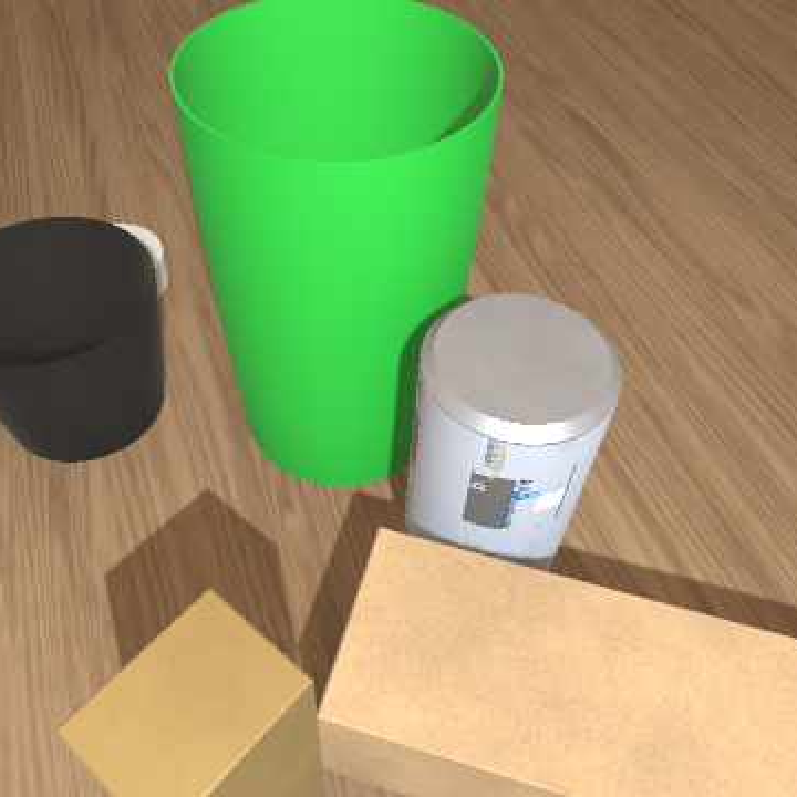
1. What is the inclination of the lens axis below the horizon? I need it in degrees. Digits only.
50
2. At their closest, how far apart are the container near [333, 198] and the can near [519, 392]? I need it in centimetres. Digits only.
1.1
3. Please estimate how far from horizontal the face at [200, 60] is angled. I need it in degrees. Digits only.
90
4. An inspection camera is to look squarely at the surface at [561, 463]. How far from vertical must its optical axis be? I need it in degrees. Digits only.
90
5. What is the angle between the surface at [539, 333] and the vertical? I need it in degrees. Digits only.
90
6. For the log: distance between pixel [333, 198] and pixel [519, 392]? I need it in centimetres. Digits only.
8.2
